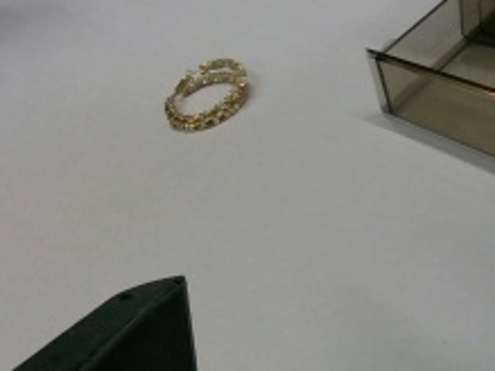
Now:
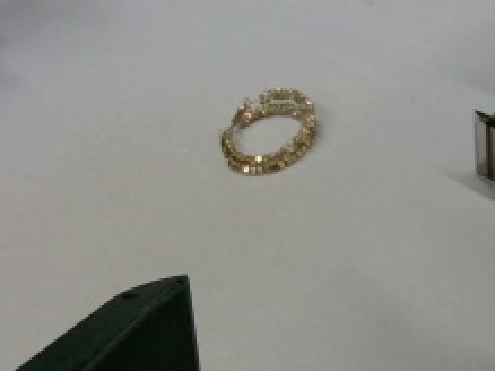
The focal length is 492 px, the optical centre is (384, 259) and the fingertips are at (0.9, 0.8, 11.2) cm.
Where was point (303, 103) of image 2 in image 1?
[237, 69]
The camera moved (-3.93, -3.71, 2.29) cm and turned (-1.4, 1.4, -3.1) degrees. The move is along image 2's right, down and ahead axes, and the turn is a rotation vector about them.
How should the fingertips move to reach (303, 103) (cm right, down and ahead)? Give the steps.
In image 1: (237, 69)
Lens distortion: small
With the camera's turn undone = (237, 69) rotated by (1.4, -1.4, 3.1) degrees = (233, 45)
Disparity in x = 233 − 303 = -70 px
Pixels from centre = 233 − 384 = -151 px
Depth = (focal length × move right − pixels from centre × move ahead) ÷ disparity = (492 × (-3.93) − (-151) × 2.29) ÷ (-70) = (-1933.56 − (-345.79)) ÷ (-70) = -1587.77 ÷ (-70) = 22.7 cm
Right of the camera = (x − centre x) × depth ÷ focal length = (303 − 384) × 22.7 ÷ 492 = -3.7 cm
Down from the camera = (y − centre y) × depth ÷ focal length = (103 − 259) × 22.7 ÷ 492 = -7.2 cm
From the fingertips = (right, down, depth) − fingertips = (-3.7, -7.2, 22.7) − (0.9, 0.8, 11.2) = (-4.6, -8.0, 11.5) cm
Between the fingers? no
